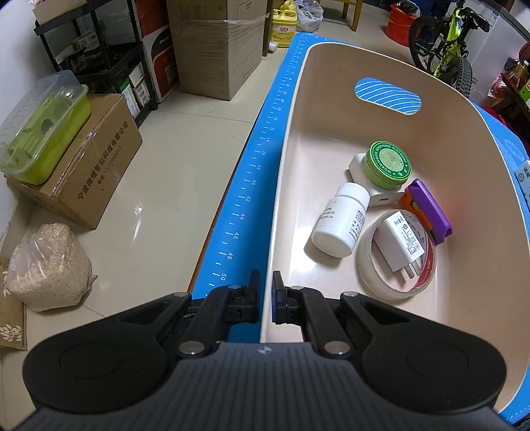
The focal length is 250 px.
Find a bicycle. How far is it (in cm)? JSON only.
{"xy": [453, 68], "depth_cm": 57.0}
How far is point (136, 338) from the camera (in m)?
0.059
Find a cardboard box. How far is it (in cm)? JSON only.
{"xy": [218, 36], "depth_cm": 65.9}
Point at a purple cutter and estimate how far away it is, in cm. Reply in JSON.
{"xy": [422, 196], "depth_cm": 21.2}
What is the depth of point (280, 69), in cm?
33.7
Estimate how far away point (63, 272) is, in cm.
47.2
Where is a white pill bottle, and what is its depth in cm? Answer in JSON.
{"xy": [335, 234], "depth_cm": 18.9}
